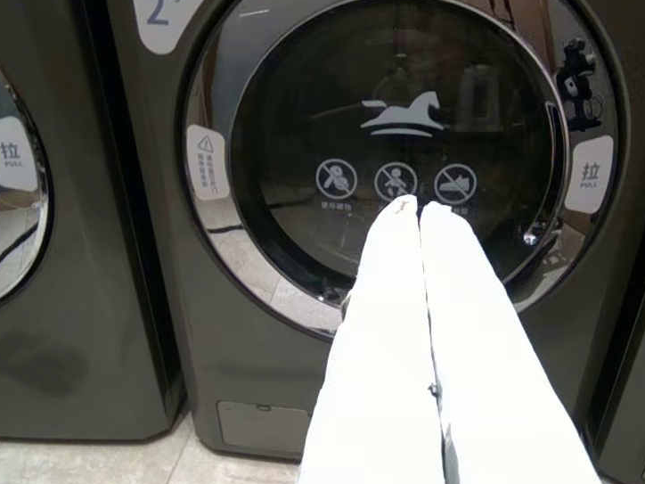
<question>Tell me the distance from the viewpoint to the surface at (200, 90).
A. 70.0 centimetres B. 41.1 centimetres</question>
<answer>A.</answer>
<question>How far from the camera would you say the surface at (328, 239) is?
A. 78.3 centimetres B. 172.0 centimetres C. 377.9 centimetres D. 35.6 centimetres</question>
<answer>A.</answer>
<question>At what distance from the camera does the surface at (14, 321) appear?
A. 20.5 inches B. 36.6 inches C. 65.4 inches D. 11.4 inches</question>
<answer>B.</answer>
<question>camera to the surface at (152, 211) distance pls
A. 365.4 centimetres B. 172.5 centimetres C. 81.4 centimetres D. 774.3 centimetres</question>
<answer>C.</answer>
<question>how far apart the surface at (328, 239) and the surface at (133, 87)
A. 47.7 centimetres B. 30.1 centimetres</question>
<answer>B.</answer>
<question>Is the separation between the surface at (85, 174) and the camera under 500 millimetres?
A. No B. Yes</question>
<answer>A.</answer>
